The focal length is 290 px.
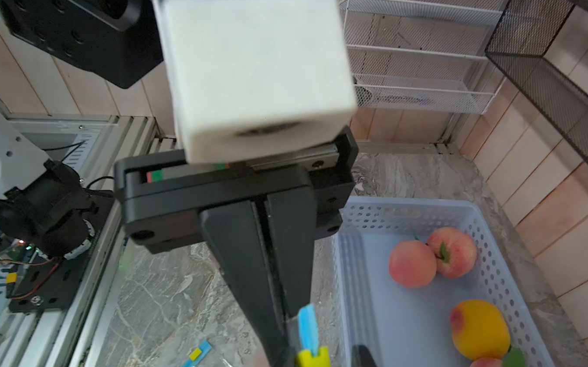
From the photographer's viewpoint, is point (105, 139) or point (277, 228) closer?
point (277, 228)

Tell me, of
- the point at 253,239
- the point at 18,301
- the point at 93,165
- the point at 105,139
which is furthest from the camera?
the point at 105,139

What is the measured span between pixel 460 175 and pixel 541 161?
16.4 cm

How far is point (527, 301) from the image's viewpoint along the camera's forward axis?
452 millimetres

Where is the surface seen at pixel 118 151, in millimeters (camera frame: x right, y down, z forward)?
(-349, -57, 639)

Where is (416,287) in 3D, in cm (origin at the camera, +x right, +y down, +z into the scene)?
(19.4, 15.3, 43.4)

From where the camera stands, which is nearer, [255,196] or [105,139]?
[255,196]

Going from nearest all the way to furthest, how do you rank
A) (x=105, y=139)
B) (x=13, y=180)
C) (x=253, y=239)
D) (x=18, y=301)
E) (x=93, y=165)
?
1. (x=253, y=239)
2. (x=13, y=180)
3. (x=18, y=301)
4. (x=93, y=165)
5. (x=105, y=139)

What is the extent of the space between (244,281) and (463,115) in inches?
29.37

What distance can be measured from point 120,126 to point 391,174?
60.3 cm

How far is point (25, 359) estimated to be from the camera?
15.52 inches

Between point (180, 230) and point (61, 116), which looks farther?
point (61, 116)

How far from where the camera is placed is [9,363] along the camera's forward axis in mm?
391

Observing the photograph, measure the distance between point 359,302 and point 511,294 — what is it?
0.727 ft

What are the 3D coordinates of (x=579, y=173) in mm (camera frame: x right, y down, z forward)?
(479, -16, 437)

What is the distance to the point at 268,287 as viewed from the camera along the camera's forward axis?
0.359 ft

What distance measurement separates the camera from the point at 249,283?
109mm

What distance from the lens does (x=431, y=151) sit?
0.71 meters

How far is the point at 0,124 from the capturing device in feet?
1.15

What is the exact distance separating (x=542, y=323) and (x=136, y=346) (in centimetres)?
61.6

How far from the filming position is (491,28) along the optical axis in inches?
19.81

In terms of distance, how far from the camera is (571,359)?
38.8 cm

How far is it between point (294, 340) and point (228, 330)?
1.169ft
